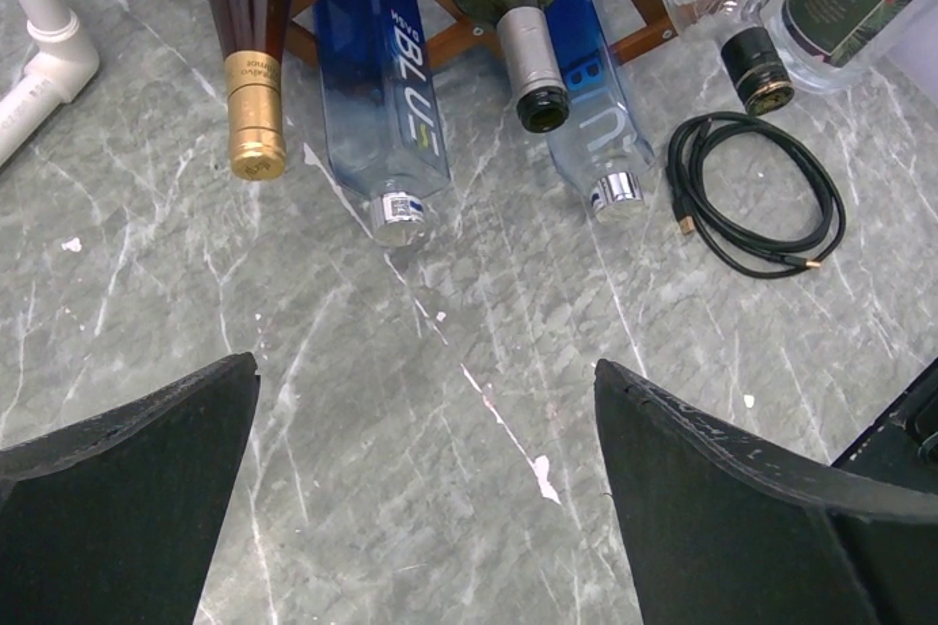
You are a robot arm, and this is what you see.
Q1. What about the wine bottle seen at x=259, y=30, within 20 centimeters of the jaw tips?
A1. nope

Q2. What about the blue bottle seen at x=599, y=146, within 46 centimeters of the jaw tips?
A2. yep

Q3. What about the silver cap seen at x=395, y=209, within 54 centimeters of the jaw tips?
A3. yep

